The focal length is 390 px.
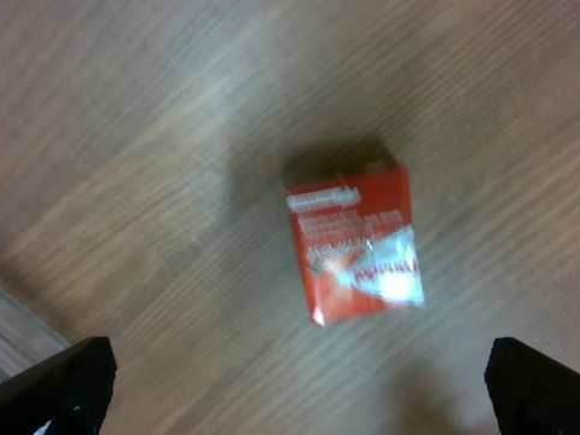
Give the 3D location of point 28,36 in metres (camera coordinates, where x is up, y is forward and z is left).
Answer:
(0.102, 0.220, 0.147)

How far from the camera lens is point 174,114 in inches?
9.21

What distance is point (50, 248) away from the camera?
0.841ft

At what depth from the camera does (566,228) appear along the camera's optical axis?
25.8cm

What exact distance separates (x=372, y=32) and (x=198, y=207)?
148 mm

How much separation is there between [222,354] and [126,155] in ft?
0.50

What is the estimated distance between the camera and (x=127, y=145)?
0.782 ft

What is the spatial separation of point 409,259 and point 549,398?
15.9 centimetres

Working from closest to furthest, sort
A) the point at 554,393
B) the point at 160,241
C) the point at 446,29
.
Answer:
the point at 554,393, the point at 446,29, the point at 160,241

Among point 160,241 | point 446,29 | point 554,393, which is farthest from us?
point 160,241

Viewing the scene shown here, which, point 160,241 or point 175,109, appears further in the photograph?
point 160,241

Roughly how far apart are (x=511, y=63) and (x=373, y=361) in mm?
217

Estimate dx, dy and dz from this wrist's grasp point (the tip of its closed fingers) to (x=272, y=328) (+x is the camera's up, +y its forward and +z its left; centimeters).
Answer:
(-4.3, 18.1, 1.3)

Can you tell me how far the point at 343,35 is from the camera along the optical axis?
0.22 m

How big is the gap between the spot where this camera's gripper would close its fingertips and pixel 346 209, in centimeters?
13.3

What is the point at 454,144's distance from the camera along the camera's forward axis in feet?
0.79

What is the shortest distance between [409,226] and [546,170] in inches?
4.16

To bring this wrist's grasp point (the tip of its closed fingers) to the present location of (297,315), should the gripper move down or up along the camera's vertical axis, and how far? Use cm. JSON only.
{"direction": "down", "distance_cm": 3.4}

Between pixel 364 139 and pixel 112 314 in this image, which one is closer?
pixel 364 139

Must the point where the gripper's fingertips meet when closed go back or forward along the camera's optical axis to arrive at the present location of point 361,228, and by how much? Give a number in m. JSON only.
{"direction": "forward", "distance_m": 0.127}

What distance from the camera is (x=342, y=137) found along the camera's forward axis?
0.24 meters

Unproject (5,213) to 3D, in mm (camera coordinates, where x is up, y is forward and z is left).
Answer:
(3, 249, 181)

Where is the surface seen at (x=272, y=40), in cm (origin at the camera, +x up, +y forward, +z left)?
(10.1, 22.3, 1.0)

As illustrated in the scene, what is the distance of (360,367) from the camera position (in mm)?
287

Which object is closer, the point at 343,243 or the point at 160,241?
the point at 343,243

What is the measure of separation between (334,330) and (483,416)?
0.14 m

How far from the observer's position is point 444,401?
11.69 inches
